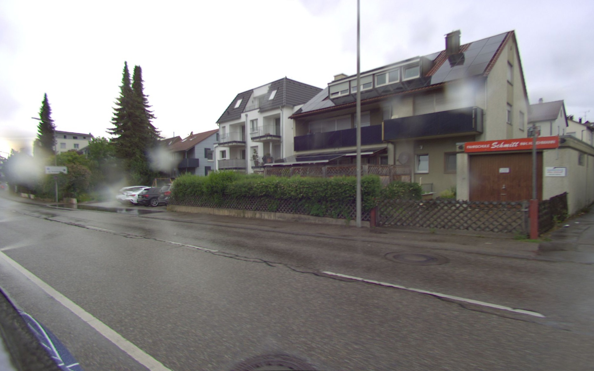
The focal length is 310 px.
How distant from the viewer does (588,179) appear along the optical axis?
44.1ft

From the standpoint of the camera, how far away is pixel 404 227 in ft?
33.0

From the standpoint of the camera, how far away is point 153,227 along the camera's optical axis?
12023mm

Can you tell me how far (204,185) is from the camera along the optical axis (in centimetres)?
1584

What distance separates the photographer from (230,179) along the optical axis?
15.2 metres

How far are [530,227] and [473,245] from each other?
53.1 inches

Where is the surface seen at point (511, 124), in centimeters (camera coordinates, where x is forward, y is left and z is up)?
(2077, -1473, 395)

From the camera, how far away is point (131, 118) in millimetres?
39721

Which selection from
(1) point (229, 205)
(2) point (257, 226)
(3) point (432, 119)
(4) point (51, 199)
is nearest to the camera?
(2) point (257, 226)

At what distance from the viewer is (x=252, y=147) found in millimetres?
33236

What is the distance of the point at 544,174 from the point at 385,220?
648cm

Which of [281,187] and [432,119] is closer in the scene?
[281,187]

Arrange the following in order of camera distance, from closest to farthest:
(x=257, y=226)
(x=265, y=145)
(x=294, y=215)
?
(x=257, y=226) → (x=294, y=215) → (x=265, y=145)

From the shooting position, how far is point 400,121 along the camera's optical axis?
18388 millimetres

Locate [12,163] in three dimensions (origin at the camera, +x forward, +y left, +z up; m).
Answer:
(69.53, 63.12, 4.66)

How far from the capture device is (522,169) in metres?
11.8

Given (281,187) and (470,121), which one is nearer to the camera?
(281,187)

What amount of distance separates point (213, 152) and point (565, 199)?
4253 cm

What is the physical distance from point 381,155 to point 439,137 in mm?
3886

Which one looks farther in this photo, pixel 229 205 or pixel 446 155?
pixel 446 155

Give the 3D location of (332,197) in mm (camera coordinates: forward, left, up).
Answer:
(11257, -1445, -463)

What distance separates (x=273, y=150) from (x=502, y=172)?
22886 mm

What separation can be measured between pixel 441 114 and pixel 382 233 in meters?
10.2
